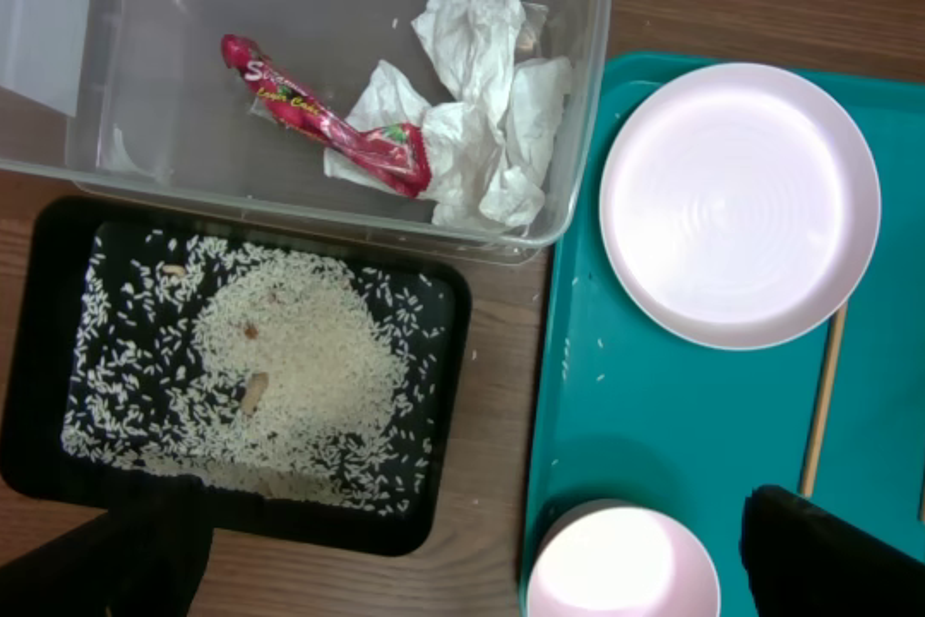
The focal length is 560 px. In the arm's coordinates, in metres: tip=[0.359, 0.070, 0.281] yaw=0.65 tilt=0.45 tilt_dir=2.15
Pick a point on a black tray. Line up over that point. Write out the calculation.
Black tray: at (45, 473)
Going straight down, the gripper lands at: (463, 357)
Gap right in the image ≈ -0.280 m
Gap up in the image ≈ -0.082 m
Image right, in the arm's axes = (cos(yaw), sin(yaw)) = (cos(0.65), sin(0.65)) = (0.796, 0.605)
Image up, in the arm's axes = (-sin(yaw), cos(yaw)) = (-0.605, 0.796)
Move = gap right × image right + gap up × image up = -0.280 × (0.796, 0.605) + (-0.082) × (-0.605, 0.796) = (-0.173, -0.235) m
Goal = tip + move = (0.359, 0.070) + (-0.173, -0.235) = (0.186, -0.165) m
Distance to move = √((-0.173)² + (-0.235)²) = 0.292 m
Already lined up (within 0.02 m)? 0.292 ≥ 0.02, so no
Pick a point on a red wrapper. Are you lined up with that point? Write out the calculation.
Red wrapper: at (384, 148)
Going straight down, the gripper lands at: (463, 357)
Gap right in the image ≈ -0.051 m
Gap up in the image ≈ 0.132 m
Image right, in the arm's axes = (cos(yaw), sin(yaw)) = (cos(0.65), sin(0.65)) = (0.796, 0.605)
Image up, in the arm's axes = (-sin(yaw), cos(yaw)) = (-0.605, 0.796)
Move = gap right × image right + gap up × image up = -0.051 × (0.796, 0.605) + 0.132 × (-0.605, 0.796) = (-0.120, 0.074) m
Goal = tip + move = (0.359, 0.070) + (-0.120, 0.074) = (0.239, 0.144) m
Distance to move = √((-0.120)² + 0.074²) = 0.141 m
Lined up (within 0.02 m)? 0.141 ≥ 0.02, so no
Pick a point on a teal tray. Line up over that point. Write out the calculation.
Teal tray: at (670, 436)
Going straight down, the gripper lands at: (463, 357)
Gap right in the image ≈ 0.144 m
Gap up in the image ≈ -0.053 m
Image right, in the arm's axes = (cos(yaw), sin(yaw)) = (cos(0.65), sin(0.65)) = (0.796, 0.605)
Image up, in the arm's axes = (-sin(yaw), cos(yaw)) = (-0.605, 0.796)
Move = gap right × image right + gap up × image up = 0.144 × (0.796, 0.605) + (-0.053) × (-0.605, 0.796) = (0.147, 0.045) m
Goal = tip + move = (0.359, 0.070) + (0.147, 0.045) = (0.506, 0.115) m
Distance to move = √(0.147² + 0.045²) = 0.154 m
Already lined up (within 0.02 m)? 0.154 ≥ 0.02, so no
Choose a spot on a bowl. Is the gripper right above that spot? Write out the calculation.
Bowl: at (624, 564)
Going straight down, the gripper lands at: (463, 357)
Gap right in the image ≈ 0.112 m
Gap up in the image ≈ -0.139 m
Image right, in the arm's axes = (cos(yaw), sin(yaw)) = (cos(0.65), sin(0.65)) = (0.796, 0.605)
Image up, in the arm's axes = (-sin(yaw), cos(yaw)) = (-0.605, 0.796)
Move = gap right × image right + gap up × image up = 0.112 × (0.796, 0.605) + (-0.139) × (-0.605, 0.796) = (0.173, -0.043) m
Goal = tip + move = (0.359, 0.070) + (0.173, -0.043) = (0.532, 0.027) m
Distance to move = √(0.173² + (-0.043)²) = 0.178 m
Lined up (within 0.02 m)? 0.178 ≥ 0.02, so no
